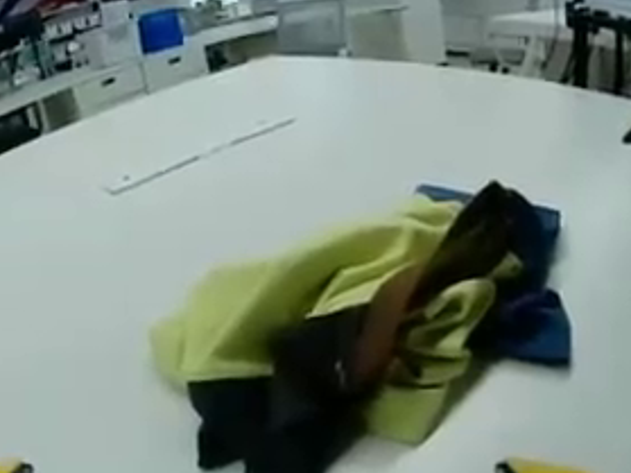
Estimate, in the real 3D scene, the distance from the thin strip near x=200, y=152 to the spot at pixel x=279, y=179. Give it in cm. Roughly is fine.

It comes to 18cm.

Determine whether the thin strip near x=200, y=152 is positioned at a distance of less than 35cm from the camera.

Nope.

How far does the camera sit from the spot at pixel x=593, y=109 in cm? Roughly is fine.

The spot at pixel x=593, y=109 sits about 64cm away.

